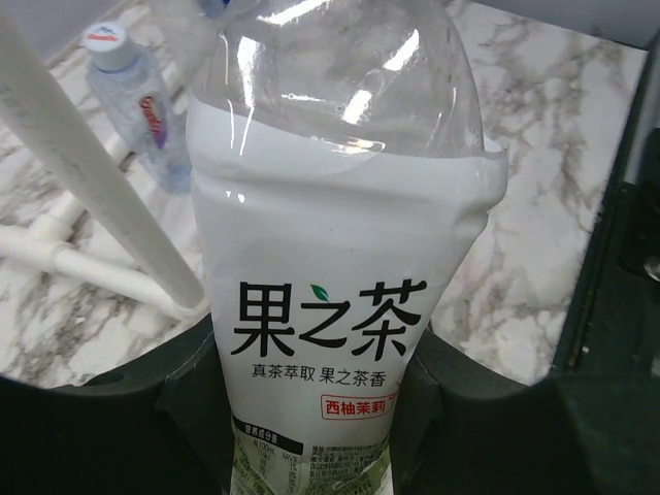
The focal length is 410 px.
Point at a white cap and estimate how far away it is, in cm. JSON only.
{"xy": [113, 51], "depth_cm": 28.6}
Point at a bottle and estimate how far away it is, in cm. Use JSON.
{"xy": [125, 77], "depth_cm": 30.3}
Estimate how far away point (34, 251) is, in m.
0.380
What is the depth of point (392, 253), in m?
0.078
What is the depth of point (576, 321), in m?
0.371
